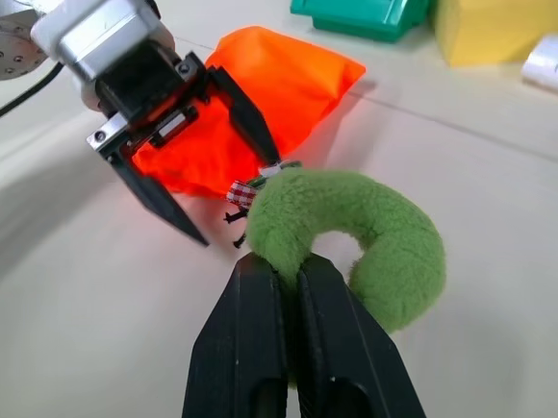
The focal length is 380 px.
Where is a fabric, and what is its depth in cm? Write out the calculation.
Position in the image: (302, 204)
Edge pixels: (254, 202), (444, 282)
Size in pixels = √((444 − 254)² + (282 − 202)²) = 206 px
True size ≈ 4.9 cm
Distance from the camera = focal length × true size ÷ size in pixels = 380 × 4.9 ÷ 206 = 9.0 cm
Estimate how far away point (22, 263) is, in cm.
25.9
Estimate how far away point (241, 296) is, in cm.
7.2
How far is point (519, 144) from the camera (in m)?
0.254
